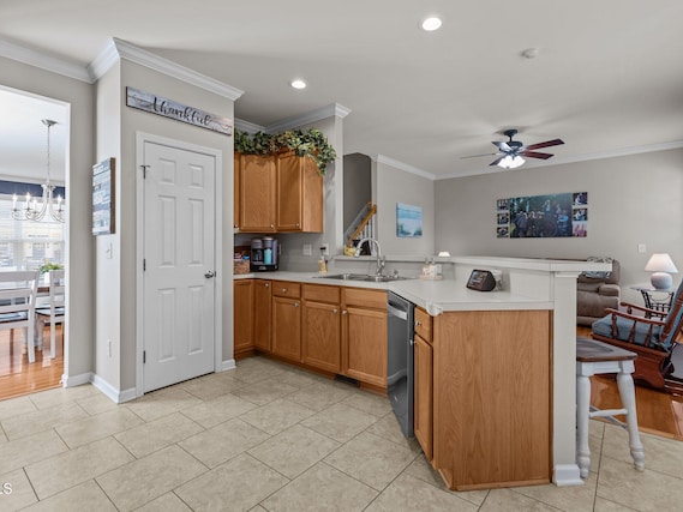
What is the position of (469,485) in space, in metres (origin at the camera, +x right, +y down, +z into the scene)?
(0.62, 1.09, 1.78)

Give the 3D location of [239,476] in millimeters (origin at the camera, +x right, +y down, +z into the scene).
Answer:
(-510, 1112, 1927)

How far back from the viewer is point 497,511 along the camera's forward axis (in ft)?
5.35

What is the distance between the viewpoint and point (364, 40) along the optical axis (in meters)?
2.80

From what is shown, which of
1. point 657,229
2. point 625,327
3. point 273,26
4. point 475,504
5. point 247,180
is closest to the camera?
point 475,504

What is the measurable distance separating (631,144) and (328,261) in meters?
4.98

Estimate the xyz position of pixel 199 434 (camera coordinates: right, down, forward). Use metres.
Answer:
(-0.87, 1.10, 2.36)

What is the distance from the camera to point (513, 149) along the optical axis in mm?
4980

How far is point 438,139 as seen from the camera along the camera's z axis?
212 inches

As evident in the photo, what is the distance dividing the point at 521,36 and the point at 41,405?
4402mm

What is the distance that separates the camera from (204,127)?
3382mm

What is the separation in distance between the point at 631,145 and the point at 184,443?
22.3 ft

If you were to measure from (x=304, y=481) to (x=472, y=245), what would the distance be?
6308 millimetres

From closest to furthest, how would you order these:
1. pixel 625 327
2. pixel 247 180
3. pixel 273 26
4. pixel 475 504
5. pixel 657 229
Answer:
pixel 475 504, pixel 273 26, pixel 625 327, pixel 247 180, pixel 657 229

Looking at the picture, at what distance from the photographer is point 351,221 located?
7.16 m

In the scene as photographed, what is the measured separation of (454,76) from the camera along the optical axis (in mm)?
3377

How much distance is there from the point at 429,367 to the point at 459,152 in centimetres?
497

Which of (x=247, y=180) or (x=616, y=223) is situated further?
(x=616, y=223)

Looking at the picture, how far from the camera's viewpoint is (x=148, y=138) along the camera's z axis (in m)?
3.01

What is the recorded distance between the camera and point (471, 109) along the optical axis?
4.21 meters

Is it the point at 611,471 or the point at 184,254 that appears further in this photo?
the point at 184,254

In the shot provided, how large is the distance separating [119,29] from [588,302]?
609 cm

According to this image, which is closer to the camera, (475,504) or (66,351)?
(475,504)
